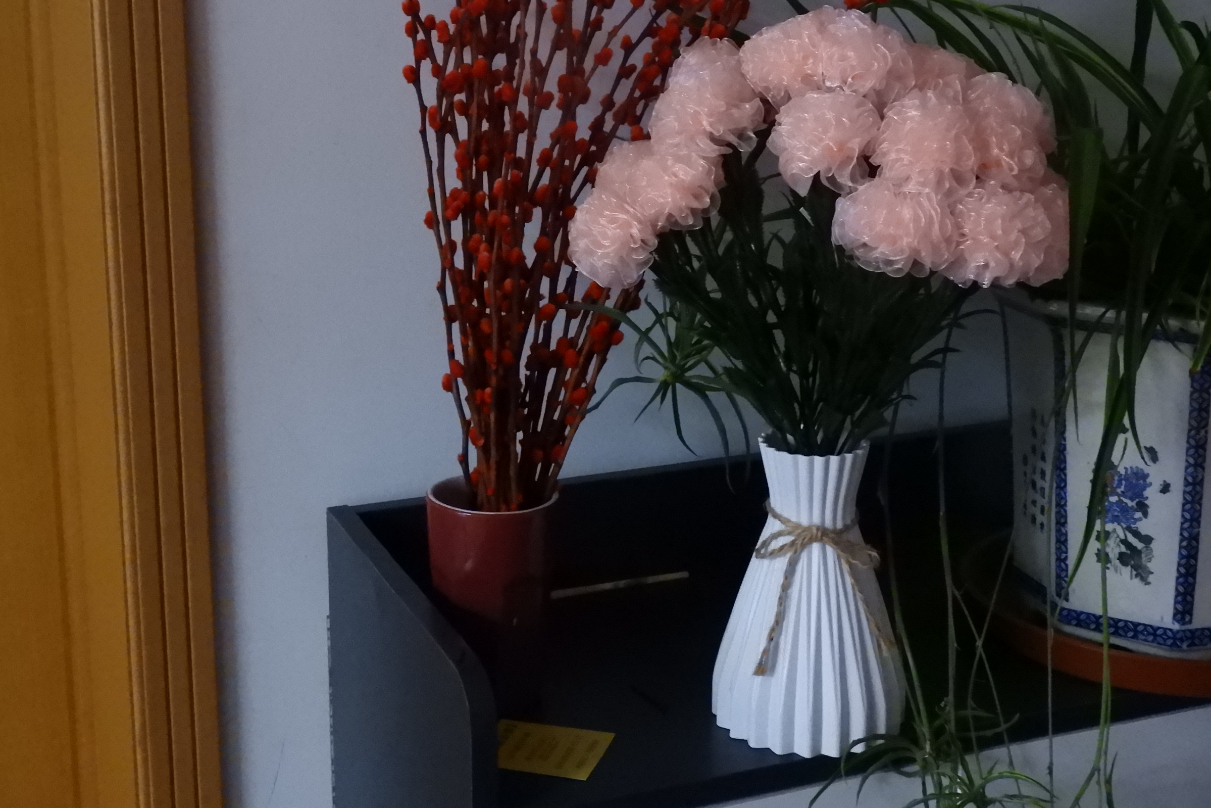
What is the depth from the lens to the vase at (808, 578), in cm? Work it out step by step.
Edges: (824, 456), (806, 757)
Real size across the line of sight ~ 17.8 cm
Apparent size = sqrt((824 - 806)**2 + (757 - 456)**2) = 302 px
Focal length ~ 1900 px
Depth = focal length * real size / apparent size = 1900 * 17.8 / 302 = 112.0 cm
